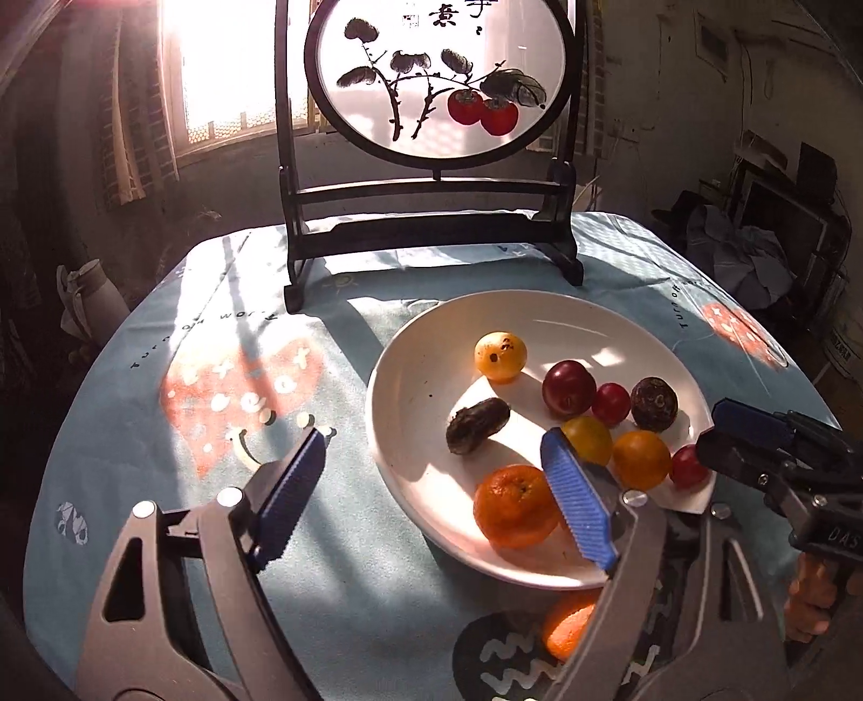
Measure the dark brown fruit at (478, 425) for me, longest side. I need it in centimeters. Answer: 4.4 cm
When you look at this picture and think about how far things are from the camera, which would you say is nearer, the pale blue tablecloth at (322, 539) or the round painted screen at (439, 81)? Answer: the pale blue tablecloth
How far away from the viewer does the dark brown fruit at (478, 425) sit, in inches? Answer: 7.3 in
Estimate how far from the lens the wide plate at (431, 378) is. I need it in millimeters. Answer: 252 mm
